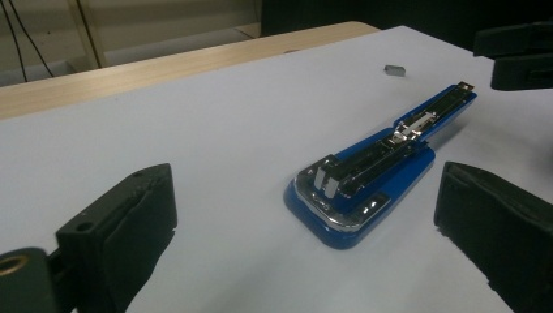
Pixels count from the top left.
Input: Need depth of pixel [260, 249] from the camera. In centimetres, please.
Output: about 16.4 cm
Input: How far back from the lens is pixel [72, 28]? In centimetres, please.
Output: about 109.2 cm
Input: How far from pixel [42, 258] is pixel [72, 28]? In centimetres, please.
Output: about 138.0 cm
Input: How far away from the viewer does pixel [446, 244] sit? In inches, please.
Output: about 7.1 in
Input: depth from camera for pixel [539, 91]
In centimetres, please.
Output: about 37.4 cm
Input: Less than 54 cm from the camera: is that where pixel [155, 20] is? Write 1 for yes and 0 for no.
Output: 0
